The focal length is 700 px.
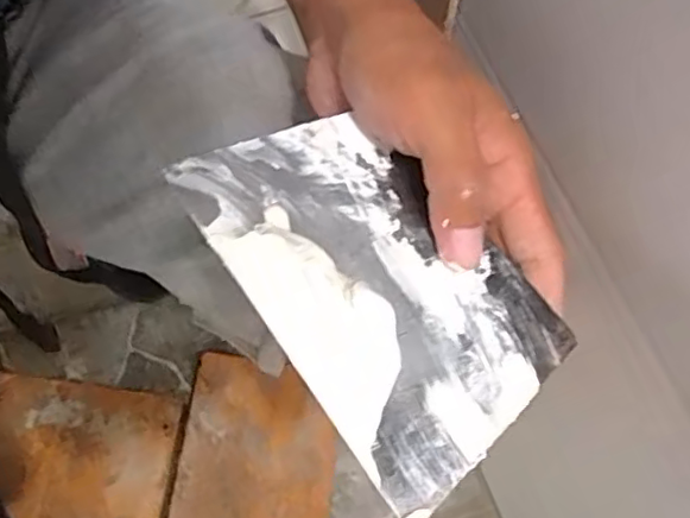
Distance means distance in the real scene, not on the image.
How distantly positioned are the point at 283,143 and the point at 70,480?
1.698ft

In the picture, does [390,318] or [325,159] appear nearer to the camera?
[390,318]

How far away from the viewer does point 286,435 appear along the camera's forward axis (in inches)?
26.34

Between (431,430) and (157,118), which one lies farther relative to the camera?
(157,118)

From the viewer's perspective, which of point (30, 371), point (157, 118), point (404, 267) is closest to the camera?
point (404, 267)

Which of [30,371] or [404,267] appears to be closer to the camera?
[404,267]

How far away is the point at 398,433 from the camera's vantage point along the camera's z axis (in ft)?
0.732

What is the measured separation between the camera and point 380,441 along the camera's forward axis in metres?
0.220

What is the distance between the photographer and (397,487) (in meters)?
0.215

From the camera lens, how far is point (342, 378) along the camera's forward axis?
0.223 m

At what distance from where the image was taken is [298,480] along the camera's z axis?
2.146ft

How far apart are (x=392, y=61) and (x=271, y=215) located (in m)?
0.069

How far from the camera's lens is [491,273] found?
0.258 metres

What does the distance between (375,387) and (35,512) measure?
546 mm

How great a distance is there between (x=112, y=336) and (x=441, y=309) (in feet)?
1.760

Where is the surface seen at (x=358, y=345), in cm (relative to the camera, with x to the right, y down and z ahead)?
(0.4, 2.8, 22.4)

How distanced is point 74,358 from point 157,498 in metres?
0.165

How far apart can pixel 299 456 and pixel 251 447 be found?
0.157 ft

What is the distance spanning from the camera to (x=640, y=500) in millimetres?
375

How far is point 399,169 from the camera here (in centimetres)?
26.8

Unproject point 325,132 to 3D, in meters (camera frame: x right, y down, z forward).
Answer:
(-0.007, -0.049, 0.269)

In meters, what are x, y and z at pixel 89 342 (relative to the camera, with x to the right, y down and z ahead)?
(-0.259, 0.085, 0.701)

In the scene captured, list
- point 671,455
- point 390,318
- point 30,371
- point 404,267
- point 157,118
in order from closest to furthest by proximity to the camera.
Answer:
point 390,318, point 404,267, point 671,455, point 157,118, point 30,371
